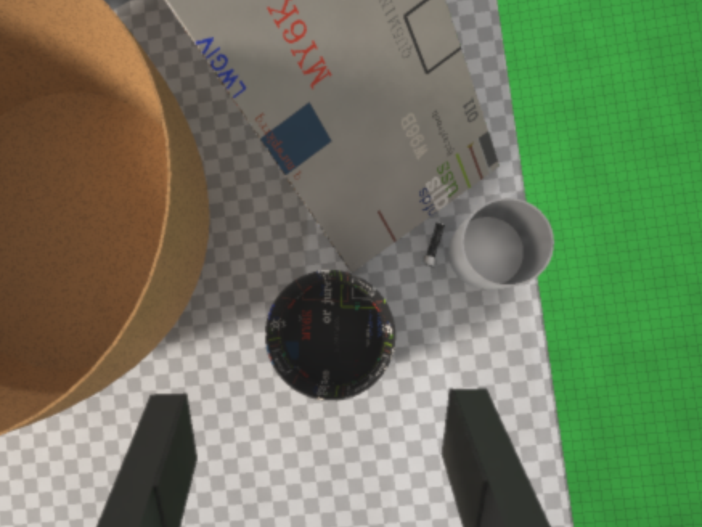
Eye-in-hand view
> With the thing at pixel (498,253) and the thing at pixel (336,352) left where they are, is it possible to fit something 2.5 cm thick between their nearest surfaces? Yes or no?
yes
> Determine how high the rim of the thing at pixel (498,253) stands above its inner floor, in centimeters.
4.4 cm
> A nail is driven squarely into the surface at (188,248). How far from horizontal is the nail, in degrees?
4 deg
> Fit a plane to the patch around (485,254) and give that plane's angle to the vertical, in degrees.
90 deg
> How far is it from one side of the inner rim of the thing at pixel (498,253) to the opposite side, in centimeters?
4.3 cm
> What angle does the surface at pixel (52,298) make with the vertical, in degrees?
90 deg
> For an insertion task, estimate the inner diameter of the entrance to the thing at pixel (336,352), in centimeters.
6.6 cm
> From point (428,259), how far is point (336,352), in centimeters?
7.6 cm
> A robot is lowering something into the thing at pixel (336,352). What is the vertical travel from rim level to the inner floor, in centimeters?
3.9 cm
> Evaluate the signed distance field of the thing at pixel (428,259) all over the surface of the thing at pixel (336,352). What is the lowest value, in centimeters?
3.5 cm
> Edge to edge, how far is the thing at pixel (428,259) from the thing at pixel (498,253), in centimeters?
0.5 cm
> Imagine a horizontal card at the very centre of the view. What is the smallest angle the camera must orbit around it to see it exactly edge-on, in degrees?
85 deg
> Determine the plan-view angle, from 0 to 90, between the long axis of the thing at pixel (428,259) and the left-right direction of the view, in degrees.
73 deg
